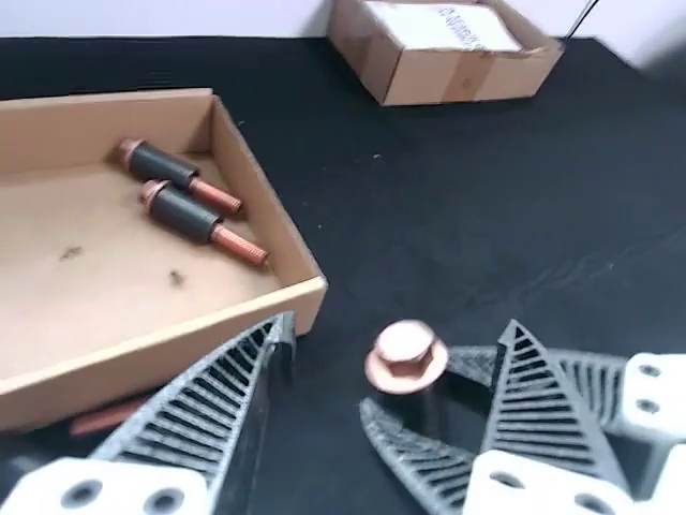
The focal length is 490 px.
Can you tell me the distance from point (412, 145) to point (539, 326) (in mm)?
155

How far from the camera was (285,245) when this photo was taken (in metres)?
0.246

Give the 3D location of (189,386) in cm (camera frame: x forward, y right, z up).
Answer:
(9.3, -2.7, -2.6)

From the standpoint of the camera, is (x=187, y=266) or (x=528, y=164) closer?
(x=187, y=266)

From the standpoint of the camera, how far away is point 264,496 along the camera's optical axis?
0.193 meters

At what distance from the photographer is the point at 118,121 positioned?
273 millimetres

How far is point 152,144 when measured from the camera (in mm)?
291

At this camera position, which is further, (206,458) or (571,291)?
(571,291)

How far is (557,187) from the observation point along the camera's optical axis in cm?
36.2

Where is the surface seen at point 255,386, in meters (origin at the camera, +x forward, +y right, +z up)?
(0.101, -0.016, -0.028)

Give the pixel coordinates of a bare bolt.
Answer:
(107, 416)

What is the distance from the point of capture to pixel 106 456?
0.252ft

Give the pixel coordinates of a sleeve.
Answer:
[418,410]

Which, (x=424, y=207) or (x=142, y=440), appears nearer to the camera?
(x=142, y=440)

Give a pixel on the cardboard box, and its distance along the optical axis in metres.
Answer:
(257, 236), 0.275 metres

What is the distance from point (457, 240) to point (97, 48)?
11.37 inches

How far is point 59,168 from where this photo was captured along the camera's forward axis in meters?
0.277

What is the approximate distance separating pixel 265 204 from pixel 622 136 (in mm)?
335

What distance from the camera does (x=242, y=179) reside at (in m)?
0.278

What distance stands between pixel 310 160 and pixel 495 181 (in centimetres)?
13.4
